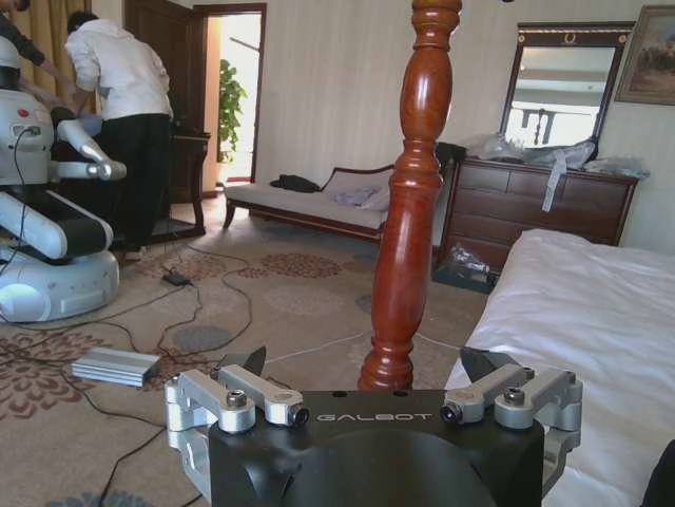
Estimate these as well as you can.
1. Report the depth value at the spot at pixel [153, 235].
116.5 in
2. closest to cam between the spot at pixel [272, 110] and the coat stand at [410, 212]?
The coat stand at [410, 212]
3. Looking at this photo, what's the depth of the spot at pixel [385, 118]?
145.9 in
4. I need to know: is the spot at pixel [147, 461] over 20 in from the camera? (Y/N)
Y
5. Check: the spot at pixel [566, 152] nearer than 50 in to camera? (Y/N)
N
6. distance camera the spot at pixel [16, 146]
68.3 in
